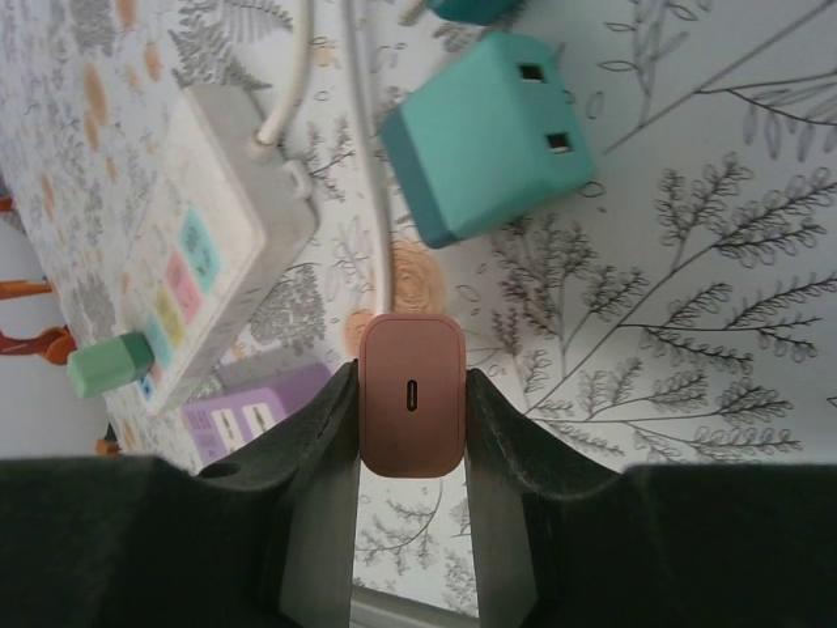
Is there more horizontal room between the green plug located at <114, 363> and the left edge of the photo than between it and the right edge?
no
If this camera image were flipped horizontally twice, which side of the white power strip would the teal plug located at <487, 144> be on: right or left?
right
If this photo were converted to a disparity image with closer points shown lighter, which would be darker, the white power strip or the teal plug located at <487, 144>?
the white power strip
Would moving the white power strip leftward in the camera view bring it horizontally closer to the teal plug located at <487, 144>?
no
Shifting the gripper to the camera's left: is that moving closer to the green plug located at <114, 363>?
yes
